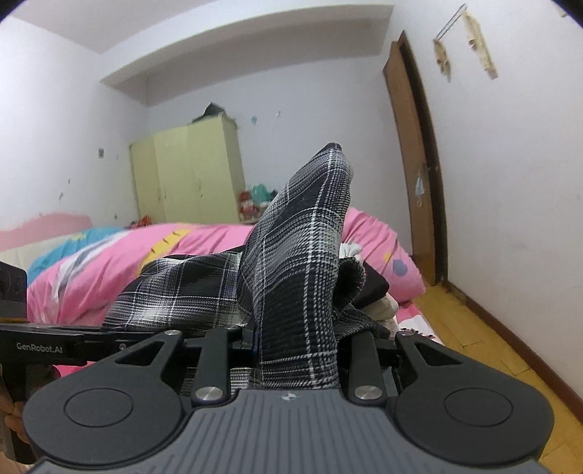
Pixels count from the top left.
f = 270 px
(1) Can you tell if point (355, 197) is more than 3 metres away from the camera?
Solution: No.
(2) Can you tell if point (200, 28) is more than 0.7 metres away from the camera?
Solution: Yes.
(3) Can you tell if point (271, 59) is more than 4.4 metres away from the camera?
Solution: No.
